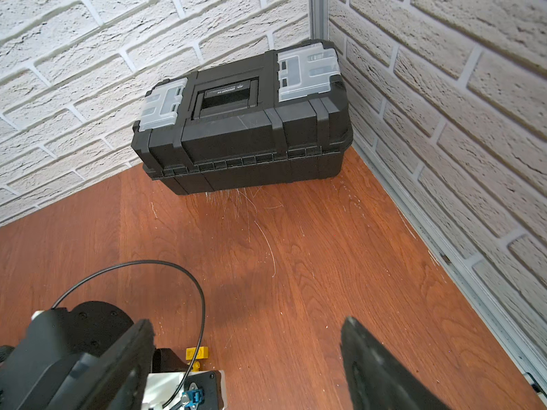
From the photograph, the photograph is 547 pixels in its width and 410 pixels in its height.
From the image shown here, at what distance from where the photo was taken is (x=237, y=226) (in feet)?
1.58

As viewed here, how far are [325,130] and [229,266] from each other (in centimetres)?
28.8

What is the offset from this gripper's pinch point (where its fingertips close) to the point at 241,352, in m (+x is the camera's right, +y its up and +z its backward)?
(-0.045, -0.175, -0.279)

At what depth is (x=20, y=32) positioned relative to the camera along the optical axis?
0.36m

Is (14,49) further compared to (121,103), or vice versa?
(121,103)

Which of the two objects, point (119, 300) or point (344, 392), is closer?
point (344, 392)

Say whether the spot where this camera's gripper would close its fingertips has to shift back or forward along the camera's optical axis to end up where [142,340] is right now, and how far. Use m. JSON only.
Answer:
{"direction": "back", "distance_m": 0.020}

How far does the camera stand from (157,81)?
50.7 cm

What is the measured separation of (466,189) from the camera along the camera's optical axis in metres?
0.35

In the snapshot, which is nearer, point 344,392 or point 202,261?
point 344,392

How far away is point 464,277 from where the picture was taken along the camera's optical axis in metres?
0.39

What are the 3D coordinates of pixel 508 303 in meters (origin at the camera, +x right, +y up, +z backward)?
(0.318, -0.125, -0.356)

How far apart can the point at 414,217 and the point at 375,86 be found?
9.15 inches

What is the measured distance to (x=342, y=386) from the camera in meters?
0.34

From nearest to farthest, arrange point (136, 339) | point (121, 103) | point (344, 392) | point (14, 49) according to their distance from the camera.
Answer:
point (136, 339) < point (344, 392) < point (14, 49) < point (121, 103)

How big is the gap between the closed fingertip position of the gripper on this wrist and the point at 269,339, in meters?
0.32

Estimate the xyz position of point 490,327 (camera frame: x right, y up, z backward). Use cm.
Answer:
(29.7, -15.8, -35.9)

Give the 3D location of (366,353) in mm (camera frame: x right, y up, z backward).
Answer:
(31, -47, -83)

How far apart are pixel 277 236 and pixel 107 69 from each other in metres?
0.49

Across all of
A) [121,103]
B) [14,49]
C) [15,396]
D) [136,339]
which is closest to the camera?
[136,339]

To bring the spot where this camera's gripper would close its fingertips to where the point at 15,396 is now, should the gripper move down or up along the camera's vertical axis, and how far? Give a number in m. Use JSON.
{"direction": "down", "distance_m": 0.055}

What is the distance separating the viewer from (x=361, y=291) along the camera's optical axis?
39.3 centimetres

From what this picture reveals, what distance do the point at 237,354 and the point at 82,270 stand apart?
16.60 inches

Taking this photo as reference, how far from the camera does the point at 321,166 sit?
46.2 cm

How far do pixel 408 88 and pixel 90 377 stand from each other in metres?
0.45

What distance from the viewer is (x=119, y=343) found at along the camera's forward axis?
0.07m

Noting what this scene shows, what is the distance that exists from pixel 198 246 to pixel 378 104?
440 mm
